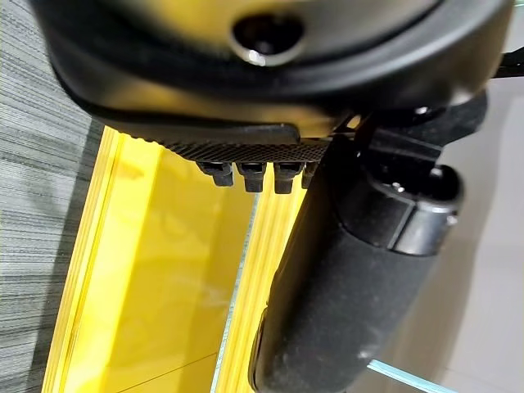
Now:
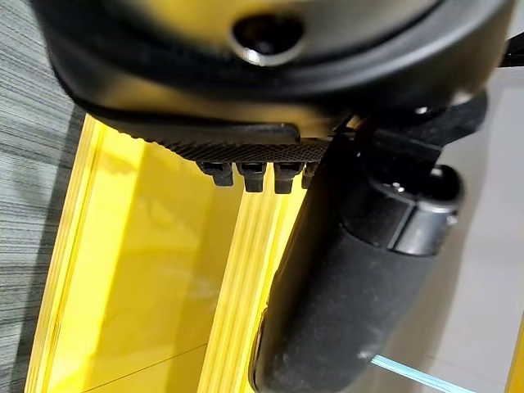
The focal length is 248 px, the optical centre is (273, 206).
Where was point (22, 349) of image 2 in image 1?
[37, 357]
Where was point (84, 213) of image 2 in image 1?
[101, 223]
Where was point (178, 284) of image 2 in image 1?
[189, 293]
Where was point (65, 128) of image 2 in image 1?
[83, 142]
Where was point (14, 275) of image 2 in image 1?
[31, 284]
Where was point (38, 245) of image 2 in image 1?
[55, 254]
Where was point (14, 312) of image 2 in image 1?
[30, 320]
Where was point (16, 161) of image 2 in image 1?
[36, 174]
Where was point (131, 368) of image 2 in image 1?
[143, 376]
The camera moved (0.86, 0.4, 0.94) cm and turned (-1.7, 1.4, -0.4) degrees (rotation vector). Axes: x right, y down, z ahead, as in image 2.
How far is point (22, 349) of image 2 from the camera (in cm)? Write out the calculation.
Same point in image 1: (37, 357)
Lens distortion: too large to triangulate
Depth ≈ 53.3 cm
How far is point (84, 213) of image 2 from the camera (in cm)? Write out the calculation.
Same point in image 1: (101, 223)
Lens distortion: small
Corrected for the turn = (101, 223) rotated by (1.7, -1.4, 0.4) degrees = (92, 215)
Disparity in x = 92 − 84 = 8 px, too small to triangulate
Depth ≈ 45.2 cm
